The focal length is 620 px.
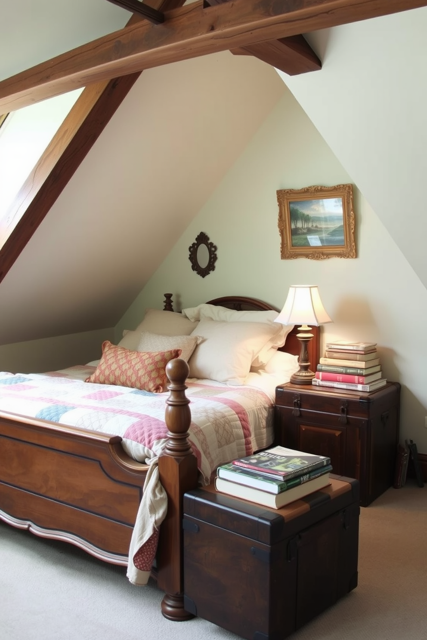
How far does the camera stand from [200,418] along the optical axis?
284 cm

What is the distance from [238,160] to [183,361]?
95.4 inches

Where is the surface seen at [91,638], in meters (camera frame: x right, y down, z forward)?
(-0.45, 1.17, 2.28)

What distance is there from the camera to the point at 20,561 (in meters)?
2.86

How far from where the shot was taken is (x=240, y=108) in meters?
4.06

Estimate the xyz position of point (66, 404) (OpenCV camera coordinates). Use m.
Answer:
(-0.71, 0.41, 3.03)

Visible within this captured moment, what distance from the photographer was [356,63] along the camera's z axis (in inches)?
92.7

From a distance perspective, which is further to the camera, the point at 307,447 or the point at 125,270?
the point at 125,270

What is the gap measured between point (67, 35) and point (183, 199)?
165 centimetres

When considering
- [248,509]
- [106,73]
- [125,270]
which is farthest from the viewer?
[125,270]

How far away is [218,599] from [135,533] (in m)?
0.40

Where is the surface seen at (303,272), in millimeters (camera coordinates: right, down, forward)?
(606, -320, 4184)

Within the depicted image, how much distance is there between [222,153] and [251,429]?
2.03m

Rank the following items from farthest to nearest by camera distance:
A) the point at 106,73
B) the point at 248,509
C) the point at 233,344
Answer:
the point at 233,344 → the point at 106,73 → the point at 248,509

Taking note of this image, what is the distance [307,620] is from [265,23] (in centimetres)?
212

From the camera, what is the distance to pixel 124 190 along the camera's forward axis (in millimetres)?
3955

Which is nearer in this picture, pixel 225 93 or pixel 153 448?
pixel 153 448

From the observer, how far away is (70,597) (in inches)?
101

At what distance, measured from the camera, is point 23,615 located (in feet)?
7.99

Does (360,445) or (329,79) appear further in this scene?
(360,445)

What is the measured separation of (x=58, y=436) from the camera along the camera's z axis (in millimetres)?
2766

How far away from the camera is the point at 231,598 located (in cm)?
224

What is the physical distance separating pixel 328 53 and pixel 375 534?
227 centimetres
